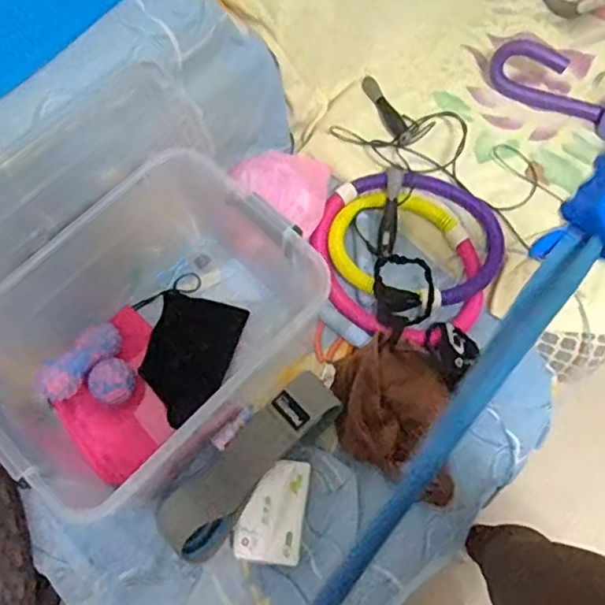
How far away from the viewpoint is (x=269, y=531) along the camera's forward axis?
85.1cm

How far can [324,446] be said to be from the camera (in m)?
0.94

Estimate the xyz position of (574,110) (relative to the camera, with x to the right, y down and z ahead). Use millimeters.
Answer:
(501, -353, 1150)

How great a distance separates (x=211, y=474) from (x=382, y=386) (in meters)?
0.28

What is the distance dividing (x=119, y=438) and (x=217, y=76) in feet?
1.88

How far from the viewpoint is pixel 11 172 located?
2.754ft

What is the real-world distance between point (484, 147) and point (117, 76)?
2.117ft

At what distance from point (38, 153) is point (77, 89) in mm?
102

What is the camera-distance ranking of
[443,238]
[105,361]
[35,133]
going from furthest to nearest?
[443,238]
[105,361]
[35,133]

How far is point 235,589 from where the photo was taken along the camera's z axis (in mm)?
889

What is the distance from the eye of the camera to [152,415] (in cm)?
95.4

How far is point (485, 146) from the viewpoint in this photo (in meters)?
1.13

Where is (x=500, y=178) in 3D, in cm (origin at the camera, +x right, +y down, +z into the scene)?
(35.0, -21.9, 110.4)

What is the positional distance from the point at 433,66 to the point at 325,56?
22.8 cm

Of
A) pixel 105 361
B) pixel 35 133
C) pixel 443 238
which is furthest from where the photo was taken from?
pixel 443 238

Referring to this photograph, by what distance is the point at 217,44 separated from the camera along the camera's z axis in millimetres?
941

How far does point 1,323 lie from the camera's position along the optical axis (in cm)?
84.8

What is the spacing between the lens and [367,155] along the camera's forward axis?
1.11m

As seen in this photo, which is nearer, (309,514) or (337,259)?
(309,514)

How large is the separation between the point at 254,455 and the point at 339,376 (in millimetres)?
175

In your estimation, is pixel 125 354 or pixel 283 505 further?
pixel 125 354

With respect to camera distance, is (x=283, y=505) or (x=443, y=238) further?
(x=443, y=238)

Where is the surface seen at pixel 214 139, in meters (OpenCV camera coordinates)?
(-0.145, -0.268, 1.028)
